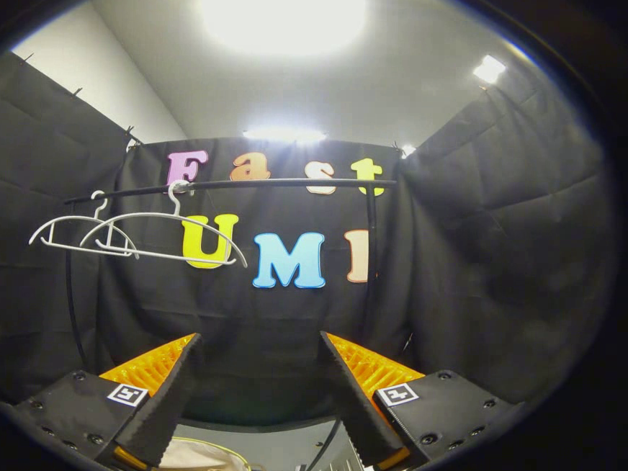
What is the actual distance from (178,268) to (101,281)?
1.593ft

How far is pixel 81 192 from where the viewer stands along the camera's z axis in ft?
2.281

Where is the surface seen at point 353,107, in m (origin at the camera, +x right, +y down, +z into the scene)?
(0.538, -1.630, 2.248)

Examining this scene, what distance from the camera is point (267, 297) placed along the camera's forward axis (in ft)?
3.268

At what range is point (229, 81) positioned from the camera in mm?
1744

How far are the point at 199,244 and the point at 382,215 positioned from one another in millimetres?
952

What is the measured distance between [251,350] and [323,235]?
699mm

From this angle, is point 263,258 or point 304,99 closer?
point 263,258

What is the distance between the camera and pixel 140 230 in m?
0.983

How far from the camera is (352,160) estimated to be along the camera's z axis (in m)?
1.273

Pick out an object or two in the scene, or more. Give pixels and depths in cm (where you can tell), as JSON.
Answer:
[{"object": "rail", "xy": [231, 185], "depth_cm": 43.2}, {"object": "black cable", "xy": [326, 443]}, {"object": "round hamper", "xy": [202, 468]}]

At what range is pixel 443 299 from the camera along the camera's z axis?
0.889 metres

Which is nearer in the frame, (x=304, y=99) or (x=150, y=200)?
(x=150, y=200)

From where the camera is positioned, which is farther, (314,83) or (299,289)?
(314,83)

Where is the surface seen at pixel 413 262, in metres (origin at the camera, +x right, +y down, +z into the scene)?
(0.515, 0.149, 1.103)

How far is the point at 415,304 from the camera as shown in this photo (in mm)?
1002

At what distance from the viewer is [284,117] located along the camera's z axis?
8.044 ft

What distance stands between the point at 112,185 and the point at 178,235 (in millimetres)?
601
